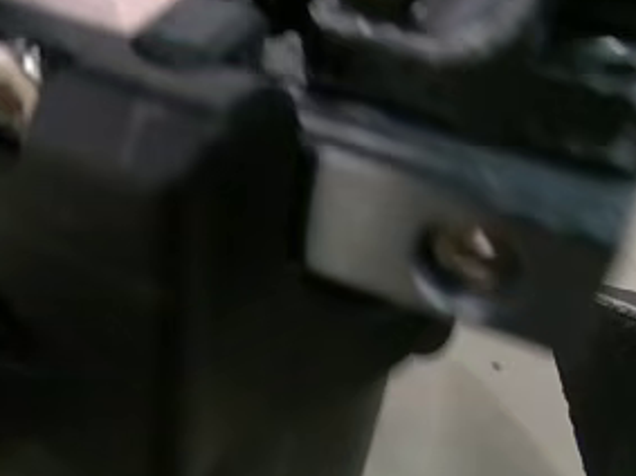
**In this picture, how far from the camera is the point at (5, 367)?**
Estimated at 0.060 m.

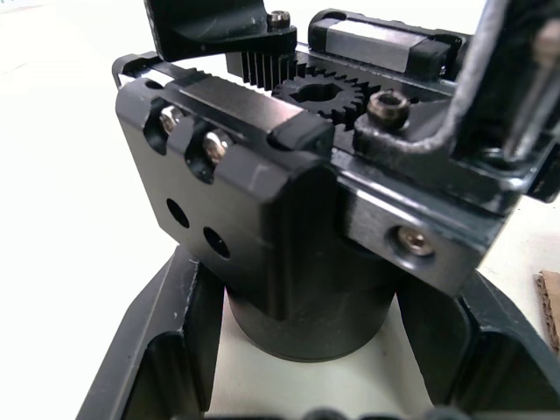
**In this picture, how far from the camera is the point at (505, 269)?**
Estimated at 0.106 m.

